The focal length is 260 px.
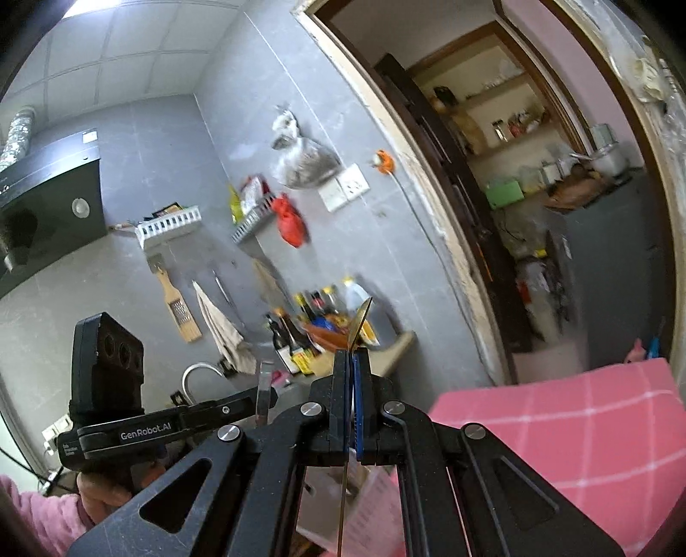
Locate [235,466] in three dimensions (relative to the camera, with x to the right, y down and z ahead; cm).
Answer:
(-3.0, 4.8, 5.5)

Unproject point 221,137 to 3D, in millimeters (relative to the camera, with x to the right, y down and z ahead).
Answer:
(-589, -720, 1006)

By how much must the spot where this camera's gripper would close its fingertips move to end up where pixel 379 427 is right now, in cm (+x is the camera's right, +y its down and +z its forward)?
(1.0, 0.8, -5.4)

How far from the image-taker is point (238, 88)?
819 millimetres

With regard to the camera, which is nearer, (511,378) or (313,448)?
(313,448)

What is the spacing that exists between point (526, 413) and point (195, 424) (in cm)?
40.5

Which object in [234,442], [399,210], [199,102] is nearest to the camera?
[234,442]

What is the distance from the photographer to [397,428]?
0.074 m

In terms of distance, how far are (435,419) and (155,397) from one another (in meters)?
0.857

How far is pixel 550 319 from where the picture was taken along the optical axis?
125.1 cm

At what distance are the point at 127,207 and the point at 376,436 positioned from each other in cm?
114.1

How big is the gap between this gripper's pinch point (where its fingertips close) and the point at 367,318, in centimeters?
65.6

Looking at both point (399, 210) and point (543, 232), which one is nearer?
point (399, 210)

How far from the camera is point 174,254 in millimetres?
850

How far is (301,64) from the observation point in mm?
631

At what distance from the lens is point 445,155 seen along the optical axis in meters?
1.216

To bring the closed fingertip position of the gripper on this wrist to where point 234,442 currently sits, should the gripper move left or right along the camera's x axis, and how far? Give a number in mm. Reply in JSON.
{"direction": "left", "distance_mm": 32}

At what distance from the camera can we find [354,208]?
0.771 m

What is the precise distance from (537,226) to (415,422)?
6.350 ft

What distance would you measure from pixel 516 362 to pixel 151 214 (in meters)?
2.065

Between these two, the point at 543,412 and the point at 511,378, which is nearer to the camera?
the point at 543,412

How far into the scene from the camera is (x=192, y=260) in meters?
0.902

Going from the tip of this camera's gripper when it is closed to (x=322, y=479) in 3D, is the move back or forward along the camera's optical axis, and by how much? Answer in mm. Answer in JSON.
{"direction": "forward", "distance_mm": 114}

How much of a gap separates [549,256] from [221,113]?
6.559ft

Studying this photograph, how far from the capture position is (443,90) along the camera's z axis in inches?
54.07

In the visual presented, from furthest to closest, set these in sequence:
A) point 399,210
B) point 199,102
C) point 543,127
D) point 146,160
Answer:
point 543,127
point 199,102
point 146,160
point 399,210

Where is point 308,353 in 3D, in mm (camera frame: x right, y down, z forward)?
(-123, 221, 877)
